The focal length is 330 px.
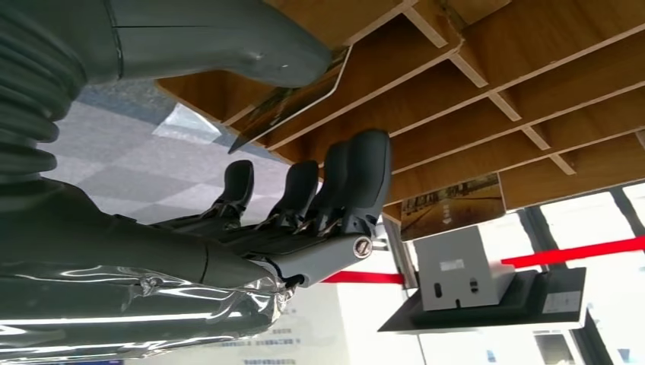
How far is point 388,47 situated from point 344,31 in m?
0.021

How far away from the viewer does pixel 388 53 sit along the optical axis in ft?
0.372

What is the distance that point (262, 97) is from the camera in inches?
4.73

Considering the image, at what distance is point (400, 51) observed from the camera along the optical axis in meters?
0.111

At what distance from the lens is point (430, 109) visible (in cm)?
12.1

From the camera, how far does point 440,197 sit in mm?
143

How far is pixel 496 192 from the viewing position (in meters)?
0.130

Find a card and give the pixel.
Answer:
[292, 99]

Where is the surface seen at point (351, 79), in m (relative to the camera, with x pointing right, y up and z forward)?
(0.011, 0.039, 0.120)

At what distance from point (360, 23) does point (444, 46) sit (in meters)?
0.027

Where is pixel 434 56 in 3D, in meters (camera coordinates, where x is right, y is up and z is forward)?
(0.036, 0.041, 0.103)

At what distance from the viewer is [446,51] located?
0.328 feet

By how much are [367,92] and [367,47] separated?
0.75 inches

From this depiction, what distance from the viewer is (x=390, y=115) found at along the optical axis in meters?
0.130
